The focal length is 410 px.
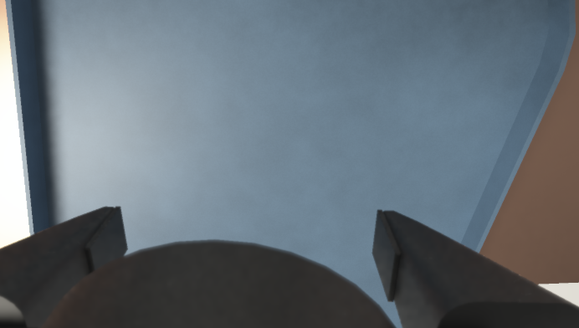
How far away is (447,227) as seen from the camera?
27.1 cm

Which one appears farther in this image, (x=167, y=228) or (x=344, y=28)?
(x=167, y=228)

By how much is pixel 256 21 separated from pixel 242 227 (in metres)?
0.129

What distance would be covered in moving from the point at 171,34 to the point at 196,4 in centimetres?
2.1

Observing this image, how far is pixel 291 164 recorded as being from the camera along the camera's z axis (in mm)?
252

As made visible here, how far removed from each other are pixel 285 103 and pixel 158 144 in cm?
8.1

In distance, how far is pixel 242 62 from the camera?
0.227 m

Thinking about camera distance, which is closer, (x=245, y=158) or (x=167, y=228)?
(x=245, y=158)

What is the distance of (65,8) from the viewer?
0.703ft

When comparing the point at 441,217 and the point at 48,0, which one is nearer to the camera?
the point at 48,0

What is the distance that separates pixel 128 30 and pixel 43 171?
0.354 feet

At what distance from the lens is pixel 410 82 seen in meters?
0.232

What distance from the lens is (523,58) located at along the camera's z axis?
22.7 cm

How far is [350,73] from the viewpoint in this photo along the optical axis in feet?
0.753

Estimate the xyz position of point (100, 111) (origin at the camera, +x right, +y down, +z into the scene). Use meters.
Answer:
(-0.111, -0.031, 0.238)

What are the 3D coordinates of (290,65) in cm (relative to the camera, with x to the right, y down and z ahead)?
(0.0, -5.4, 22.8)

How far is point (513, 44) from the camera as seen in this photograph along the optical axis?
0.224m

